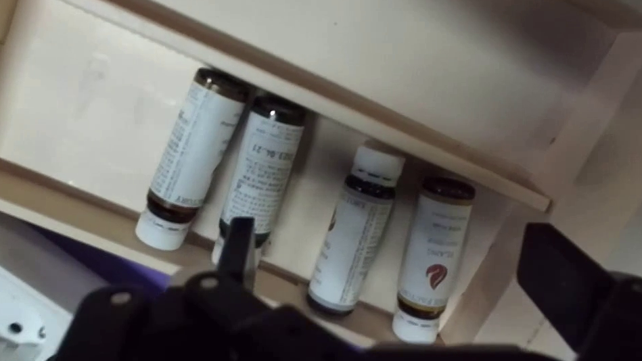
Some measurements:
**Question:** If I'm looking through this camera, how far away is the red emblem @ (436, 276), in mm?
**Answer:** Roughly 228 mm from the viewpoint.

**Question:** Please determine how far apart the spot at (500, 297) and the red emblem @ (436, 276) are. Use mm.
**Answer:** They're about 33 mm apart.

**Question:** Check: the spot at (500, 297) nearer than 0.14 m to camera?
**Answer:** No.

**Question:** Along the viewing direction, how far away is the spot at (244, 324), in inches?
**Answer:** I'd estimate 3.7 in.

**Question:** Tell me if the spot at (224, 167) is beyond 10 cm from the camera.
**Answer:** Yes.

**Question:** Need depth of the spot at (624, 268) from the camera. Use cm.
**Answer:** Somewhere near 27.2 cm.

